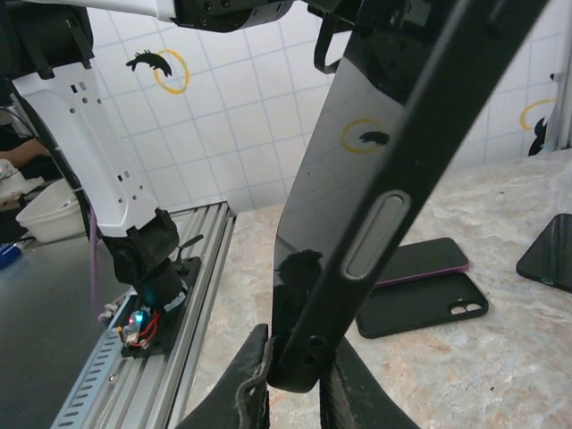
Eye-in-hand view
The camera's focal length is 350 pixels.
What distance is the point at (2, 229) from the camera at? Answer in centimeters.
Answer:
The depth is 99.0 centimeters.
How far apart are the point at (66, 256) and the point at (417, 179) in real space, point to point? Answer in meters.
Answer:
About 0.873 meters.
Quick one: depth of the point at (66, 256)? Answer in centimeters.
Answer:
About 75.9 centimeters.
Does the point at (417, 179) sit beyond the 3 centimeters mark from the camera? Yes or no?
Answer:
yes
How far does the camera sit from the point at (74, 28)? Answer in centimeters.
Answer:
Depth: 33.9 centimeters.
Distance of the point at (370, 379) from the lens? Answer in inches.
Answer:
It's about 2.5 inches away.
